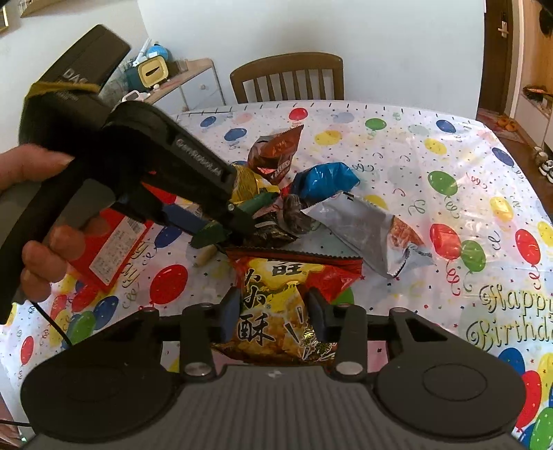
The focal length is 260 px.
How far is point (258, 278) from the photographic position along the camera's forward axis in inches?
5.54

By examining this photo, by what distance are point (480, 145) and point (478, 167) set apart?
0.077 metres

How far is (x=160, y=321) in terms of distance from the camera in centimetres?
8.0

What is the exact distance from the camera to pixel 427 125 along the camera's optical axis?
0.375 metres

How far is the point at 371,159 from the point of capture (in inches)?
13.10

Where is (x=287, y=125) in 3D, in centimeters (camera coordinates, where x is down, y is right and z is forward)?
(-19.1, 2.6, 44.1)

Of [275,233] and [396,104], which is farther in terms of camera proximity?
[396,104]

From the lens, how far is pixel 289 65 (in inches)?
33.39

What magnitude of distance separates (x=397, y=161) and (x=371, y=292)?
0.207 metres

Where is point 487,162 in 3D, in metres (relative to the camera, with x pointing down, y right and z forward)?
(-0.107, 0.332, 0.288)

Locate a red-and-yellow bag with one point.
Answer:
(290, 301)

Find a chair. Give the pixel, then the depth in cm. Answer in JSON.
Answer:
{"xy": [287, 62], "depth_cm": 84.0}

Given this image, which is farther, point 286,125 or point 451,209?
point 286,125

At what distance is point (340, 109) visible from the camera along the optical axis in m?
0.454

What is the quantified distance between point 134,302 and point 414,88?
1203mm

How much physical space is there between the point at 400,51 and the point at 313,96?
0.437m

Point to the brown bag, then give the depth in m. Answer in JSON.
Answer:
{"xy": [277, 156], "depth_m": 0.274}

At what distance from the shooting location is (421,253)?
195mm

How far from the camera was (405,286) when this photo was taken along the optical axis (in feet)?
0.664

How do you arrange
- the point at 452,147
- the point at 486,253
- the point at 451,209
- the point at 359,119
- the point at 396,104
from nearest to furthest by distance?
the point at 486,253
the point at 451,209
the point at 452,147
the point at 359,119
the point at 396,104
